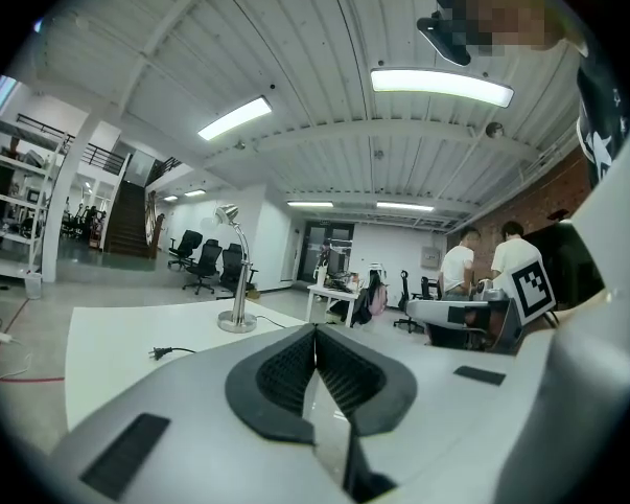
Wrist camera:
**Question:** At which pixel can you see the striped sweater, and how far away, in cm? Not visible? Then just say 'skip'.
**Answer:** skip

**Question:** Say which is nearer to the lens: the spot at (293,178) or the spot at (242,296).
**Answer:** The spot at (242,296).

**Question:** Relative to the camera, is the silver desk lamp farther off than the spot at (263,122)? Not visible? Then just say 'skip'.
**Answer:** No.

